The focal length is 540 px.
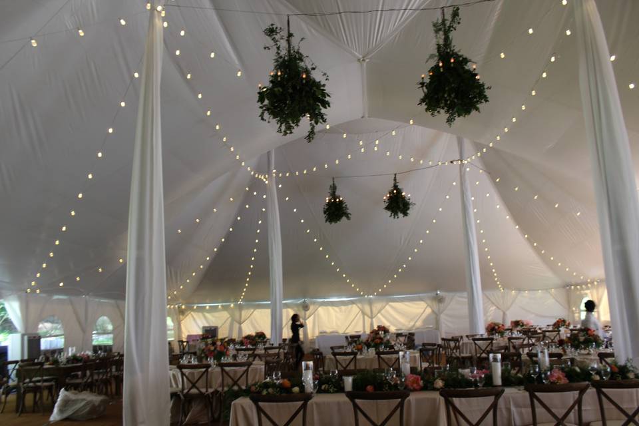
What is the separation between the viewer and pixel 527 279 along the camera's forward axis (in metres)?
17.0

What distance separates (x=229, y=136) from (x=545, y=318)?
12.9m

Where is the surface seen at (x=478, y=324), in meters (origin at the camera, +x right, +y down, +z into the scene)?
(3.75, 2.62, 12.65)

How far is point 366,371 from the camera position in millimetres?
4879

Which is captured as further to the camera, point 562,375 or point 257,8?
point 257,8

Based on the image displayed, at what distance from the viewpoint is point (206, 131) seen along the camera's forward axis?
8891mm

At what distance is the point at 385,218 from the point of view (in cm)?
1521

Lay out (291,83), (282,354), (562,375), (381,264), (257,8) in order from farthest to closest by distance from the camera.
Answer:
(381,264), (282,354), (257,8), (291,83), (562,375)

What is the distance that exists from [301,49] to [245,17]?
1.13m

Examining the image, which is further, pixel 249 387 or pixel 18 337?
pixel 18 337

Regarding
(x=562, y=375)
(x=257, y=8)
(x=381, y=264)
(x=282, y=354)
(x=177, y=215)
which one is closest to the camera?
(x=562, y=375)

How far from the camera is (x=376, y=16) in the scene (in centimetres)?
792

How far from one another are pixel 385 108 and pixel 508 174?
4.20 metres

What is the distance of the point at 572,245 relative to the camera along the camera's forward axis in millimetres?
13867

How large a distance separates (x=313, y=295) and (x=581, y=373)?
14.0 meters

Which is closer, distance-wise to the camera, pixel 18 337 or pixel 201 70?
pixel 201 70

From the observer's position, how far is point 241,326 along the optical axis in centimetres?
1877

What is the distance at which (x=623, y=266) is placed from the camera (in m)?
5.05

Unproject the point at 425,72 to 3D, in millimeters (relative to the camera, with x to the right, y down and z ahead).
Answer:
(1758, -2320, 8914)

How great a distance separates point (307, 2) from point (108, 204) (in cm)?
451

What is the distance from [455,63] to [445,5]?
195 cm

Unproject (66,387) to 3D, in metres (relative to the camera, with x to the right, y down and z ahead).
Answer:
(-4.39, 3.02, 9.35)

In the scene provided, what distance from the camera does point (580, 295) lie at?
54.0 feet
